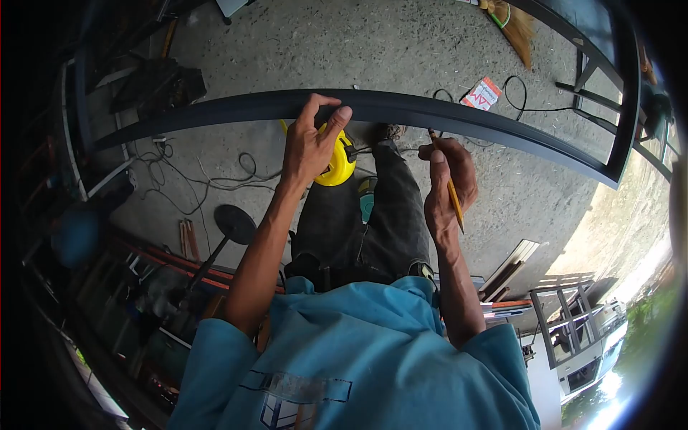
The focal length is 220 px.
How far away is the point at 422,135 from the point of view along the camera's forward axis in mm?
1030

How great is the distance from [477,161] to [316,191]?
94.2cm

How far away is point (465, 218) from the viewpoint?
4.107 feet

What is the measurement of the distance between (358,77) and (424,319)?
3.268 feet

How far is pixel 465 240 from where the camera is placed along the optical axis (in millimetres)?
1385

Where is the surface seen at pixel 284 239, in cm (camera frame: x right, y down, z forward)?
(-9.3, 3.8, 29.4)

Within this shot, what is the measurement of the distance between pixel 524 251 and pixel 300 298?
1.812 meters

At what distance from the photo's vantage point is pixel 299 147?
0.843ft

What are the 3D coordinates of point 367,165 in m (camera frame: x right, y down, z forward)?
(0.087, -0.251, 1.171)

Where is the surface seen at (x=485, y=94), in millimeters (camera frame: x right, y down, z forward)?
(674, -590, 836)

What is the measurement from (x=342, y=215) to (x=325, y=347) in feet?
1.139

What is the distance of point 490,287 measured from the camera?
164.1 centimetres

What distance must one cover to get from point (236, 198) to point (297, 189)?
1.297m

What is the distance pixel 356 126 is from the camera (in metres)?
1.103

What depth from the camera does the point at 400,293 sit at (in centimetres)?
32.0

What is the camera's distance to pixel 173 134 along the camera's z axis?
1.095 m

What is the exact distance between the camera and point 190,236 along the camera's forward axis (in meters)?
1.681
